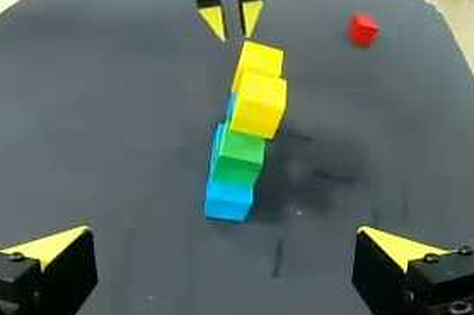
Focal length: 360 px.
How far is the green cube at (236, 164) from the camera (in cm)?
23.8
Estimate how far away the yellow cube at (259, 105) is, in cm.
23.8
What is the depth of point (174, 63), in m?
0.37
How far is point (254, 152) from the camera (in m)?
0.24
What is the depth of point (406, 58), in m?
0.48
